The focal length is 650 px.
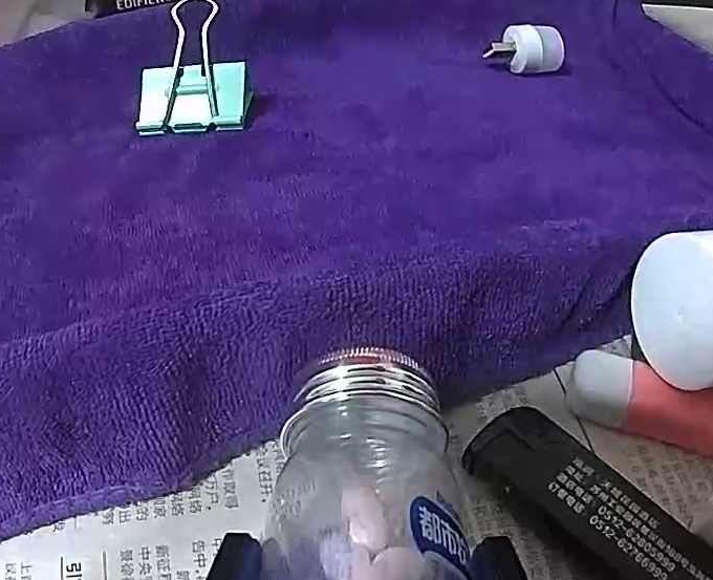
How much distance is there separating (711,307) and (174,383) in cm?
11.0

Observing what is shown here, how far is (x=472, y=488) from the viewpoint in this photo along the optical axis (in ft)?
0.432

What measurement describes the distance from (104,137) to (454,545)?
207 millimetres

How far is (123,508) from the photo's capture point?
127mm

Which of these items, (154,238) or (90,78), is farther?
(90,78)

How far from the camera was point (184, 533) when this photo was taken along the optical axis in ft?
0.408

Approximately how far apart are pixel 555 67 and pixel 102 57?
0.200 meters

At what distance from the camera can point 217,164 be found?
21.7 centimetres

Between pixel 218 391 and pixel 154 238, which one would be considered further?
pixel 154 238

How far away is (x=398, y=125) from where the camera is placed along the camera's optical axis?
9.36 inches

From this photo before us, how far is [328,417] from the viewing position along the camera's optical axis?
109 mm

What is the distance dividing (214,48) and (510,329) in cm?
20.1

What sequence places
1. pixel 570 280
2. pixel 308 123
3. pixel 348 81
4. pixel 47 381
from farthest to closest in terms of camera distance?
pixel 348 81, pixel 308 123, pixel 570 280, pixel 47 381

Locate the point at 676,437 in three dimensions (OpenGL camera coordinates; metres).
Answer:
(0.076, -0.033, -0.136)

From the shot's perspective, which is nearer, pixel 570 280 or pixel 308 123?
pixel 570 280

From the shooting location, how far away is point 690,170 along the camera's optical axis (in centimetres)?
22.6

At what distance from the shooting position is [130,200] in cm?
20.3

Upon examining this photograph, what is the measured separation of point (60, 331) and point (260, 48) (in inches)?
7.84

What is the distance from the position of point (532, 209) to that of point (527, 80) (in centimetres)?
10.3

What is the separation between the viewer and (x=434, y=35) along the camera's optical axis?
0.958ft

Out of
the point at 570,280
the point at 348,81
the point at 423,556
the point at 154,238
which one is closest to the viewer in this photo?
the point at 423,556

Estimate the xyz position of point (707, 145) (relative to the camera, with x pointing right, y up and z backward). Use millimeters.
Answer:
(146, 66, -239)

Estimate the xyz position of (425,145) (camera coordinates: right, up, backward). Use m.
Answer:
(0.024, 0.052, -0.226)
